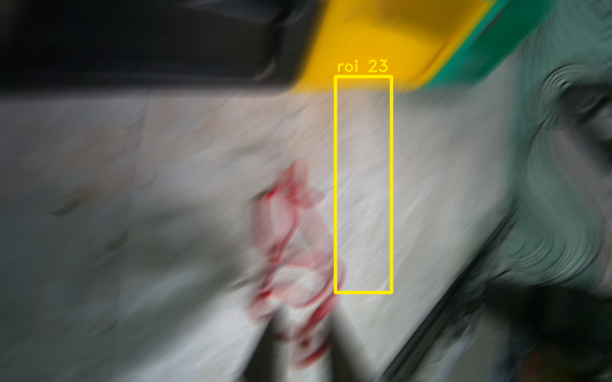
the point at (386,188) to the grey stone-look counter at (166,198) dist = 17 cm
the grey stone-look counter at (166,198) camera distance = 9 cm
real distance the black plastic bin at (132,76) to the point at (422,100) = 24 cm
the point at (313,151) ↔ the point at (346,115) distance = 4 cm
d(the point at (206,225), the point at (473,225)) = 42 cm
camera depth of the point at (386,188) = 19 cm
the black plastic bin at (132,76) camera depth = 6 cm
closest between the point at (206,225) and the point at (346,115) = The point at (206,225)
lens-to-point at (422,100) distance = 22 cm
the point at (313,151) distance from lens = 14 cm
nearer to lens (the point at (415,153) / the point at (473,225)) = The point at (415,153)
